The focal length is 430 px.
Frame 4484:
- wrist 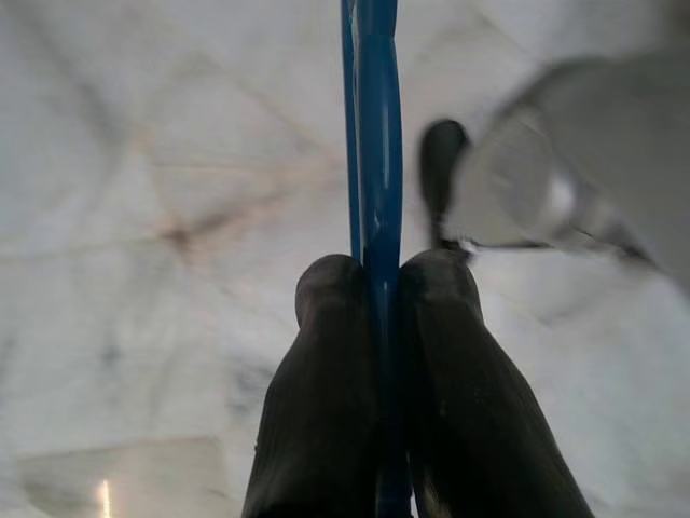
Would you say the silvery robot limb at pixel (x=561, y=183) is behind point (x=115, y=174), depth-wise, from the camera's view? nope
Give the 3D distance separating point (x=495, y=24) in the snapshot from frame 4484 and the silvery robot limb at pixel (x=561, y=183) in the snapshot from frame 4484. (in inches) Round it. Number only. 15
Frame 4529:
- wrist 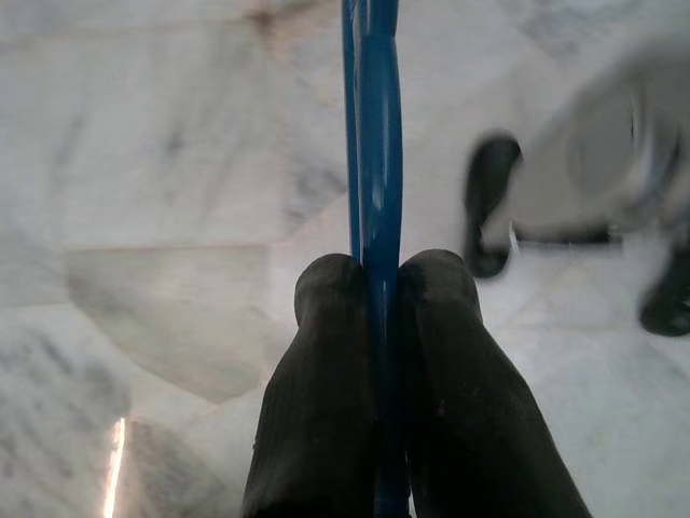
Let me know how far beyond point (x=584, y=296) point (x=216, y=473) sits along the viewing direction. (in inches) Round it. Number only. 4
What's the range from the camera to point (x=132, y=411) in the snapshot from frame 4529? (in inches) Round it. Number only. 27
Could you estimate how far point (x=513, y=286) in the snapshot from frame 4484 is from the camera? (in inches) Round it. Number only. 24
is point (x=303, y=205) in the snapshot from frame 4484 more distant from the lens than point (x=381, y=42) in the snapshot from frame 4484 yep
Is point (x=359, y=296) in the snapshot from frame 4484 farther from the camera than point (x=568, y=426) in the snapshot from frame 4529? nope
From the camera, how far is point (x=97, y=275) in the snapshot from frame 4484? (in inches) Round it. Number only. 25
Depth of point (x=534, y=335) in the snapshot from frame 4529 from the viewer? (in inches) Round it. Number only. 24
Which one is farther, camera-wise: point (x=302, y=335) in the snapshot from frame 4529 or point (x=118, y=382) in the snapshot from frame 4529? point (x=118, y=382) in the snapshot from frame 4529
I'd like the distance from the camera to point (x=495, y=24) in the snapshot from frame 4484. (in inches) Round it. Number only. 20
